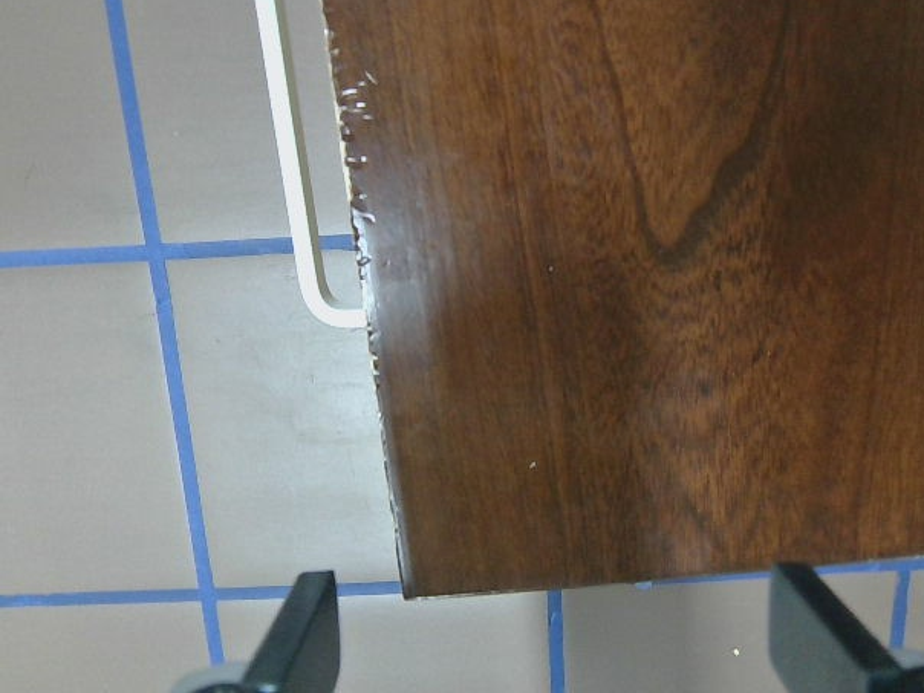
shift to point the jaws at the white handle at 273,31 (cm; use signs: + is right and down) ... -9.6, -15.6
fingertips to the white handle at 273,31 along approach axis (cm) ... 12.3
